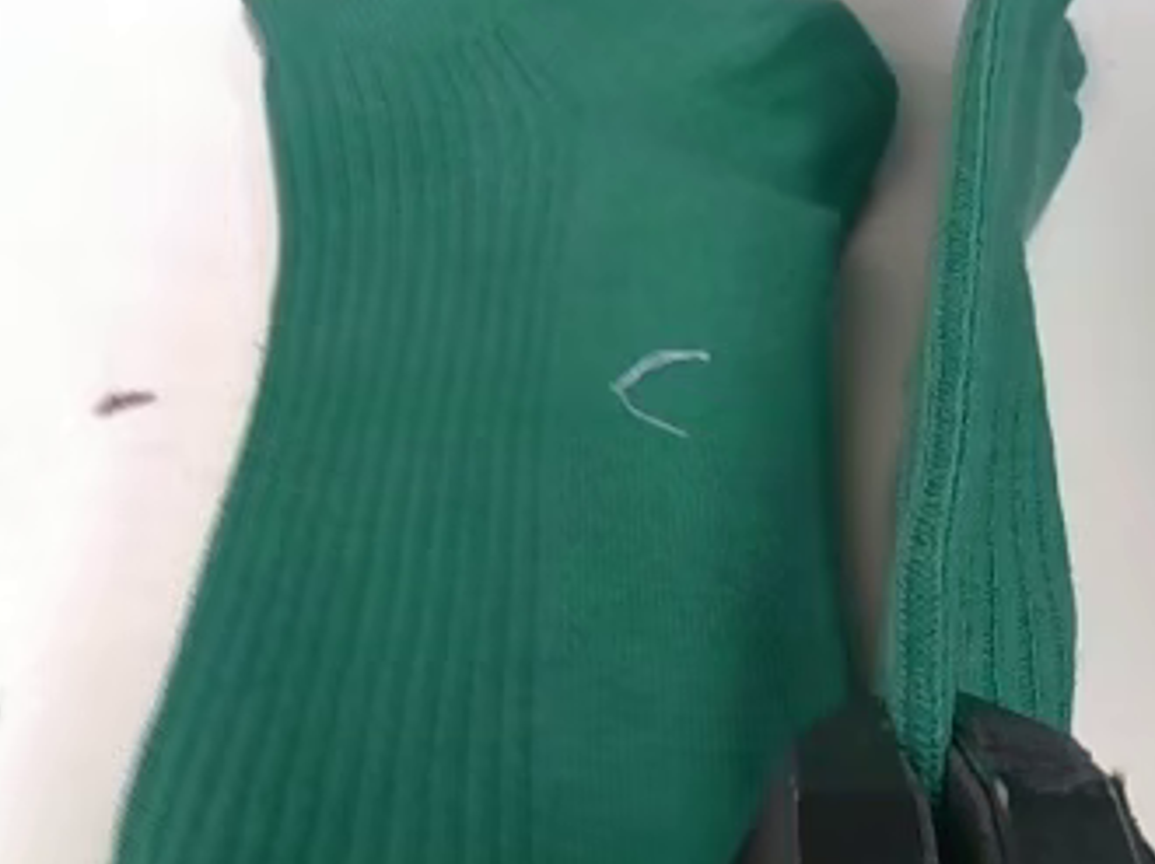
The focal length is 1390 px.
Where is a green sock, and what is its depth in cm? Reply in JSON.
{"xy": [516, 624], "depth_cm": 14.1}
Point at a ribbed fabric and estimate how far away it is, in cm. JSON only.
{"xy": [981, 624], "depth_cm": 10.2}
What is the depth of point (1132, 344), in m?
0.19
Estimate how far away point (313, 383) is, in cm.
16.3
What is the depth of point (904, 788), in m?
0.08
